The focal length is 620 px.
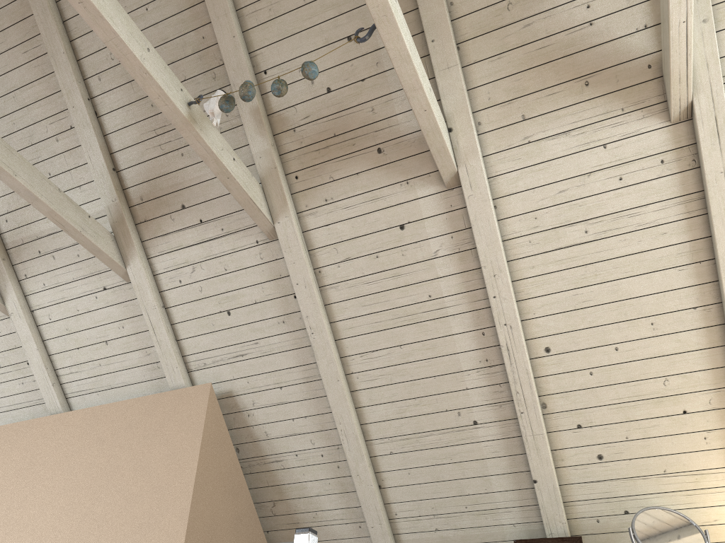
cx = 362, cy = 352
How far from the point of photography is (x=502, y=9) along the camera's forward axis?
1.65 m

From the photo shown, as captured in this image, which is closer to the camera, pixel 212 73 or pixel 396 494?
pixel 212 73

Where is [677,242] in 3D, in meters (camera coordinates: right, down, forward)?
(0.85, -0.30, 1.68)

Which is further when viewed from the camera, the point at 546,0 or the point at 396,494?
the point at 396,494

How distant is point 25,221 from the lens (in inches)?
91.0

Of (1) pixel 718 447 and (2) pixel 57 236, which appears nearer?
(1) pixel 718 447

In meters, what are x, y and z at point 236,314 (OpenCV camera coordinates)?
(-0.44, -0.13, 2.16)

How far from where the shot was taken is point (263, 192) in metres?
1.95

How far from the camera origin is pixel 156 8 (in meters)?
1.93

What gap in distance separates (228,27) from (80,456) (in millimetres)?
1552

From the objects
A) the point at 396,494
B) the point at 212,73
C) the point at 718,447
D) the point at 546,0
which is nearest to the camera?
the point at 546,0

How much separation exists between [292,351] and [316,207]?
495 millimetres

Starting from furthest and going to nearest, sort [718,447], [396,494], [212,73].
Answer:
1. [396,494]
2. [212,73]
3. [718,447]

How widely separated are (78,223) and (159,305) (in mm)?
371

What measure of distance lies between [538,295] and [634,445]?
1.77ft

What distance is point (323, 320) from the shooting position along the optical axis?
6.62ft

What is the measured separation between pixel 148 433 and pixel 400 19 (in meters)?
1.55

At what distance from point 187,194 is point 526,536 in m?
1.60

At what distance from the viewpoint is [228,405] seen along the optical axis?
2.28 meters

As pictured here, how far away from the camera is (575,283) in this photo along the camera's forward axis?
1791mm

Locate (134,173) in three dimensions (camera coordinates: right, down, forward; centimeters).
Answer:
(-77, -61, 211)

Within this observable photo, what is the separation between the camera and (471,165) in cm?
175

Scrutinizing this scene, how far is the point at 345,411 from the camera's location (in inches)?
82.4
